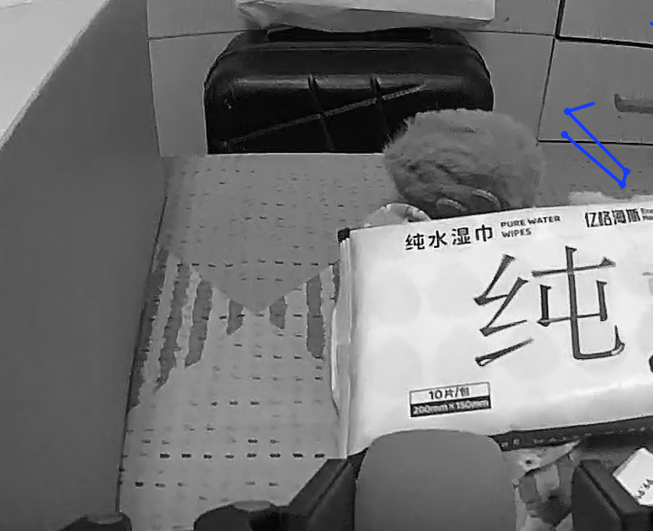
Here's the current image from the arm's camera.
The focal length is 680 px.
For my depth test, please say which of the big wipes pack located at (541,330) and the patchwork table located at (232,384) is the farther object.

patchwork table

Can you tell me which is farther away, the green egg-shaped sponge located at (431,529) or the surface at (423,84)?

surface at (423,84)

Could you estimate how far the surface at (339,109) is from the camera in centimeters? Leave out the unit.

78

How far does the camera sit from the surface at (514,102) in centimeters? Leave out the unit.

103

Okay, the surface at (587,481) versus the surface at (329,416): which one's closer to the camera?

surface at (587,481)

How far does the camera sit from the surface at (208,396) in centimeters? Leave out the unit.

21

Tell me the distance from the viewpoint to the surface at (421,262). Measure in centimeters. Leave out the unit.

20

